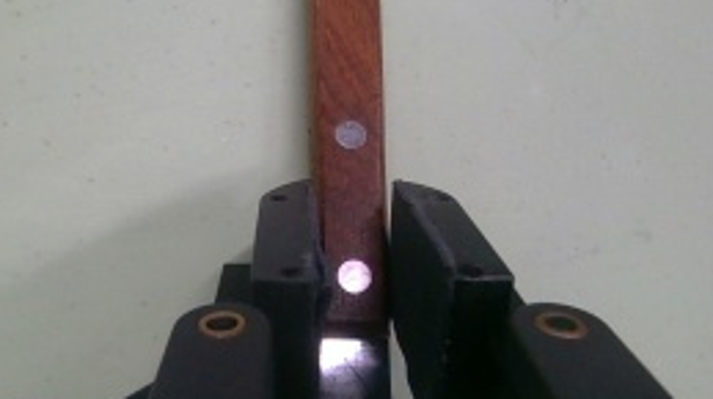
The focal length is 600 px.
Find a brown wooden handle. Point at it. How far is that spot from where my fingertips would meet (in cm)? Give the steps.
Where the fingertips would meet: at (345, 236), depth ~ 11.2 cm
Brown wooden handle: at (359, 182), depth ~ 9.9 cm
Ahead = object depth - fingertip depth = 9.9 - 11.2 = -1.3 cm
Right of the fingertips ~ 0.1 cm
Down from the fingertips ~ -0.9 cm
Total distance = sqrt(ahead**2 + right**2 + down**2) = sqrt((-1.3)**2 + 0.1**2 + (-0.9)**2) = 1.6 cm
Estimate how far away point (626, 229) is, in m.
0.15
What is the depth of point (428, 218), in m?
0.09
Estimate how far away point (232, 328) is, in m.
0.07
